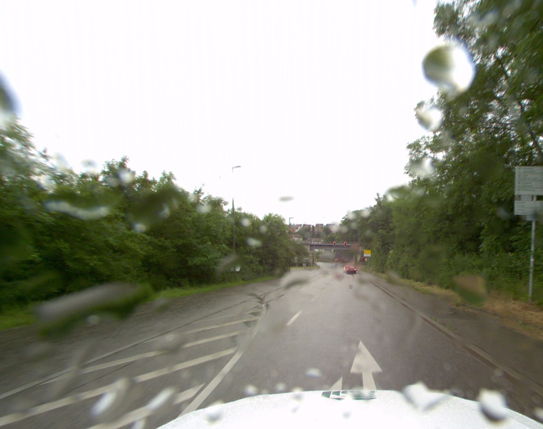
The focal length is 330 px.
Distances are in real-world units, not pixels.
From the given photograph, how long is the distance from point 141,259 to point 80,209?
23.1 ft

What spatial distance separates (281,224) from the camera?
44516 mm

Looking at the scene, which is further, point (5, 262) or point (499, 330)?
point (5, 262)

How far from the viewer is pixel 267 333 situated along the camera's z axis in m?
7.23

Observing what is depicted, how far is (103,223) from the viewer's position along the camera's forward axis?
16298mm

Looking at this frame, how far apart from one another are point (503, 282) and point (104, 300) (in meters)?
15.7

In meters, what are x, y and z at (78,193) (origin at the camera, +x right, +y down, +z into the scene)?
(-7.60, -0.69, 15.83)

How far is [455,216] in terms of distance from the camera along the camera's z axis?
58.4 feet

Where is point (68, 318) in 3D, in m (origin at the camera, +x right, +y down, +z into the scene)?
(-5.96, 3.20, 11.18)

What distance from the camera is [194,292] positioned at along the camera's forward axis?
781 inches

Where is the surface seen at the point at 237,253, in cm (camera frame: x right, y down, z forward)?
(-297, 383, 3302)

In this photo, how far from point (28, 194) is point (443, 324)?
14.3 metres

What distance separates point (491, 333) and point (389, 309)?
446 centimetres

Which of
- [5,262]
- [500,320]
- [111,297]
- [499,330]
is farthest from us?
[111,297]

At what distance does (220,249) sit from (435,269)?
15458 millimetres

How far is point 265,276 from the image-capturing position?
41.0 m

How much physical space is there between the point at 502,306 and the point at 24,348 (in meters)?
11.4

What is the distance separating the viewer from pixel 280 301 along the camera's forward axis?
13921mm

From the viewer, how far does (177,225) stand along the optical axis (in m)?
23.1

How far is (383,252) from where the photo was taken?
46.1 meters

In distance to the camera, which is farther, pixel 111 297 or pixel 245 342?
pixel 111 297

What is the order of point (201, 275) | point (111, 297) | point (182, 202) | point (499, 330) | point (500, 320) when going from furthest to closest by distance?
point (201, 275) → point (182, 202) → point (111, 297) → point (500, 320) → point (499, 330)

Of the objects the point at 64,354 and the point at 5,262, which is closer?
the point at 64,354
